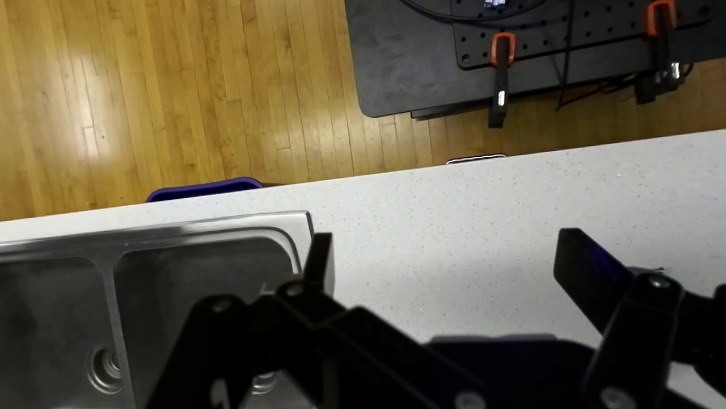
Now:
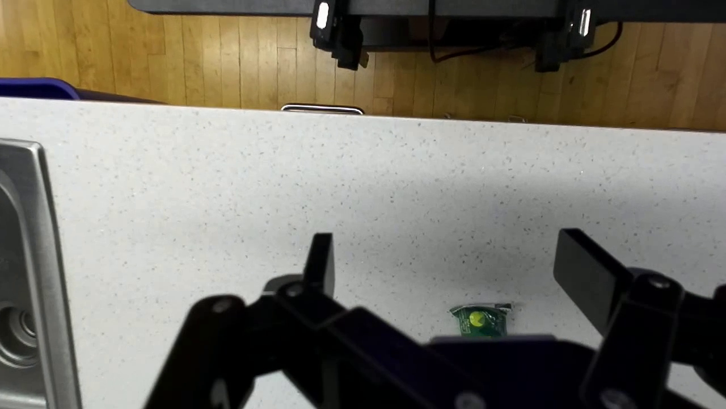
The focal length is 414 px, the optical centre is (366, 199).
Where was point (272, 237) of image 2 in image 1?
[471, 248]
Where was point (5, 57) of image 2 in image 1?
[170, 172]
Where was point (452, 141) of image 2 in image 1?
[593, 160]
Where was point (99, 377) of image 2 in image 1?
hidden
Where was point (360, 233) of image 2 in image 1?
[536, 234]
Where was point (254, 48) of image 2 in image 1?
[360, 128]
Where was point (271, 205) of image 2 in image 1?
[468, 226]
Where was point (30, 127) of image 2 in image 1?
[301, 201]
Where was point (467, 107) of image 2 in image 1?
[552, 143]
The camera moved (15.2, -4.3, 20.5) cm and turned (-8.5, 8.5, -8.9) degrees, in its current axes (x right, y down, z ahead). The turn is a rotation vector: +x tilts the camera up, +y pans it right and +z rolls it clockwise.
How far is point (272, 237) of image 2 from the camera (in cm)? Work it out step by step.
In image 1: (471, 248)
Lens distortion: small
With the camera's turn undone = (471, 248) rotated by (8.5, -8.5, 8.9) degrees = (403, 196)
Parallax in x = 403 − 272 = 131 px
Pixels from centre = 403 − 366 = 37 px
Depth = (focal length × move right − pixels from centre × move ahead) ÷ parallax = (414 × 15.2 − 37 × 20.5) ÷ 131 = (6292.8 − 758.5) ÷ 131 = 5534.3 ÷ 131 = 42.2 cm
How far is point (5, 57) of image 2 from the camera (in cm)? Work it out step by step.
In image 1: (170, 172)
Lens distortion: small
With the camera's turn undone = (170, 172) rotated by (8.5, -8.5, 8.9) degrees = (94, 65)
Parallax in x = 94 − 5 = 89 px
Pixels from centre = 94 − 366 = -272 px
Depth = (focal length × move right − pixels from centre × move ahead) ÷ parallax = (414 × 15.2 − (-272) × 20.5) ÷ 89 = (6292.8 − (-5576)) ÷ 89 = 11868.8 ÷ 89 = 133.4 cm
